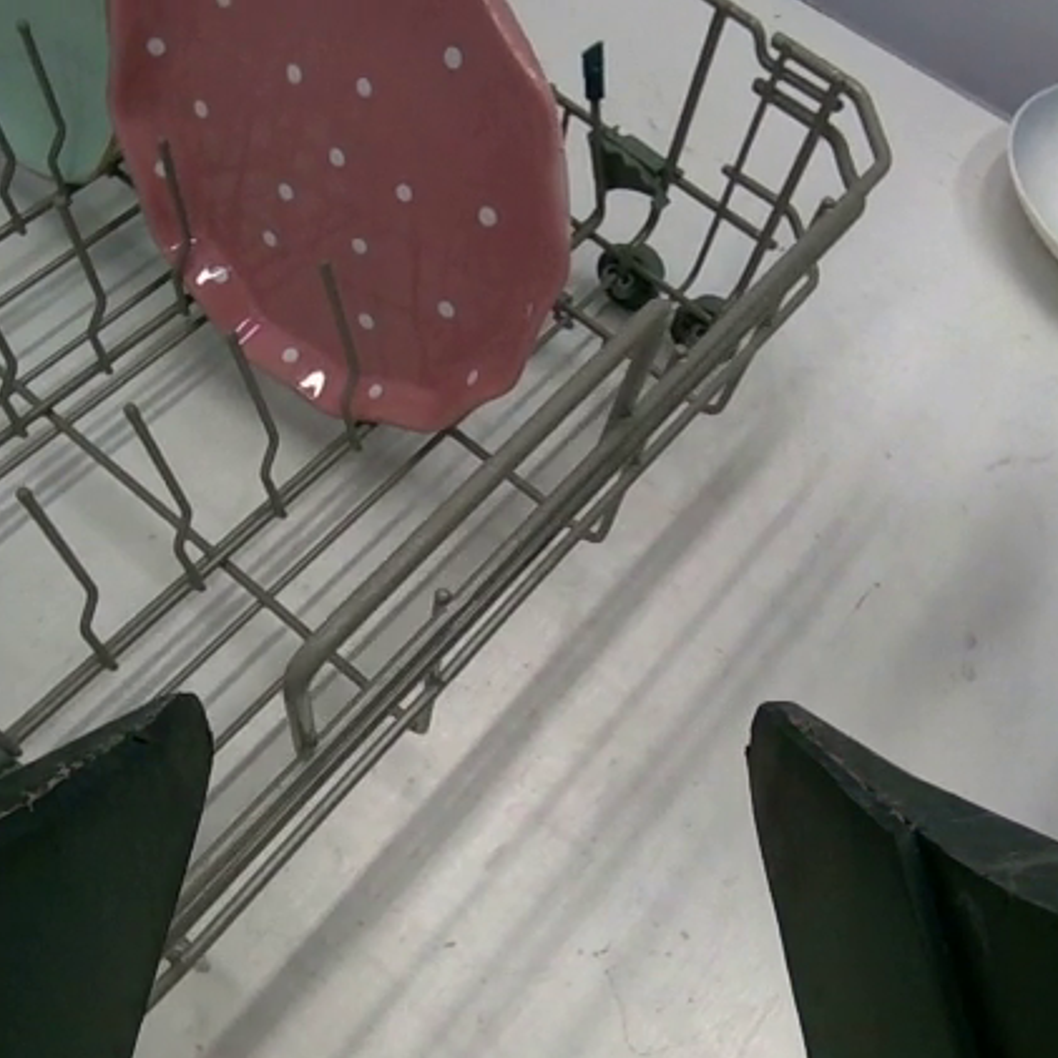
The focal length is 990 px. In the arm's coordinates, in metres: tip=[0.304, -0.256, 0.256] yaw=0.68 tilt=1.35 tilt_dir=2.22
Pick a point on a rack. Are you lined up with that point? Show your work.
Rack: pixel (28, 506)
Where the gripper would land if lowered vertically: (419, 947)
Error right in the picture ≈ -0.165 m
Error up in the picture ≈ 0.160 m
Picture right, in the arm's axes = (cos(yaw), sin(yaw)) = (cos(0.68), sin(0.68)) = (0.778, 0.629)
Picture up, in the arm's axes = (-sin(yaw), cos(yaw)) = (-0.629, 0.778)
Move = error right * picture right + error up * picture up = -0.165 * (0.778, 0.629) + 0.160 * (-0.629, 0.778) = (-0.229, 0.021) m
Goal = tip + move = (0.304, -0.256) + (-0.229, 0.021) = (0.075, -0.235) m
Distance to move = sqrt((-0.229)^2 + 0.021^2) = 0.230 m
Lined up (within 0.02 m)? 0.230 >= 0.02, so no
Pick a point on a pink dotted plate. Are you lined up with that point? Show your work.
Pink dotted plate: pixel (373, 136)
Where the gripper would land if lowered vertically: (419, 947)
Error right in the picture ≈ -0.032 m
Error up in the picture ≈ 0.246 m
Picture right, in the arm's axes = (cos(yaw), sin(yaw)) = (cos(0.68), sin(0.68)) = (0.778, 0.629)
Picture up, in the arm's axes = (-sin(yaw), cos(yaw)) = (-0.629, 0.778)
Move = error right * picture right + error up * picture up = -0.032 * (0.778, 0.629) + 0.246 * (-0.629, 0.778) = (-0.180, 0.171) m
Goal = tip + move = (0.304, -0.256) + (-0.180, 0.171) = (0.124, -0.085) m
Distance to move = sqrt((-0.180)^2 + 0.171^2) = 0.248 m
Lined up (within 0.02 m)? 0.248 >= 0.02, so no
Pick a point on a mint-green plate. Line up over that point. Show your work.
Mint-green plate: pixel (79, 46)
Where the gripper would land if lowered vertically: (419, 947)
Error right in the picture ≈ -0.150 m
Error up in the picture ≈ 0.309 m
Picture right, in the arm's axes = (cos(yaw), sin(yaw)) = (cos(0.68), sin(0.68)) = (0.778, 0.629)
Picture up, in the arm's axes = (-sin(yaw), cos(yaw)) = (-0.629, 0.778)
Move = error right * picture right + error up * picture up = -0.150 * (0.778, 0.629) + 0.309 * (-0.629, 0.778) = (-0.311, 0.146) m
Goal = tip + move = (0.304, -0.256) + (-0.311, 0.146) = (-0.007, -0.110) m
Distance to move = sqrt((-0.311)^2 + 0.146^2) = 0.344 m
Lined up already (within 0.02 m)? 0.344 >= 0.02, so no
